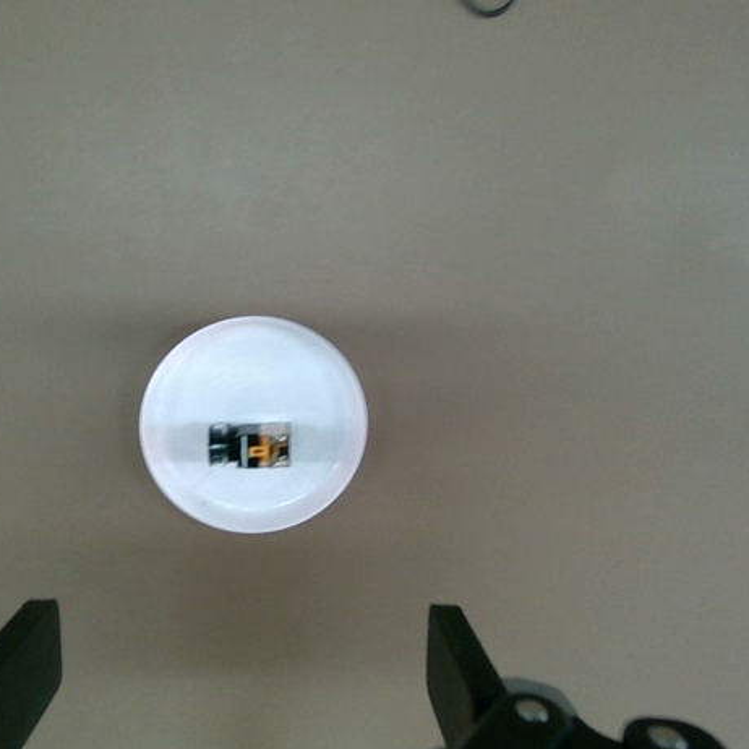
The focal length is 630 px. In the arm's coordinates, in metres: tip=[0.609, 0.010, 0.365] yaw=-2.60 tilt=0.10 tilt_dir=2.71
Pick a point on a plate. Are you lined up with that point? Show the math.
Plate: at (256, 362)
Spot straight below the gripper: (247, 376)
Error right in the image ≈ 0.008 m
Error up in the image ≈ 0.011 m
Image right, in the arm's axes = (cos(yaw), sin(yaw)) = (cos(-2.60), sin(-2.60)) = (-0.857, -0.516)
Image up, in the arm's axes = (-sin(yaw), cos(yaw)) = (0.516, -0.857)
Move = error right * image right + error up * image up = 0.008 * (-0.857, -0.516) + 0.011 * (0.516, -0.857) = (-0.001, -0.014) m
Goal = tip + move = (0.609, 0.010) + (-0.001, -0.014) = (0.608, -0.004) m
Length of the move = sqrt((-0.001)^2 + (-0.014)^2) = 0.014 m
Lined up (within 0.02 m)? 0.014 < 0.02, so yes
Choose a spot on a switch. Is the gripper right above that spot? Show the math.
Switch: at (252, 446)
Spot straight below the gripper: (247, 376)
Error right in the image ≈ 0.003 m
Error up in the image ≈ -0.052 m
Image right, in the arm's axes = (cos(yaw), sin(yaw)) = (cos(-2.60), sin(-2.60)) = (-0.857, -0.516)
Image up, in the arm's axes = (-sin(yaw), cos(yaw)) = (0.516, -0.857)
Move = error right * image right + error up * image up = 0.003 * (-0.857, -0.516) + (-0.052) * (0.516, -0.857) = (-0.029, 0.043) m
Goal = tip + move = (0.609, 0.010) + (-0.029, 0.043) = (0.580, 0.053) m
Length of the move = sqrt((-0.029)^2 + 0.043^2) = 0.052 m
Lined up (within 0.02 m)? 0.052 >= 0.02, so no
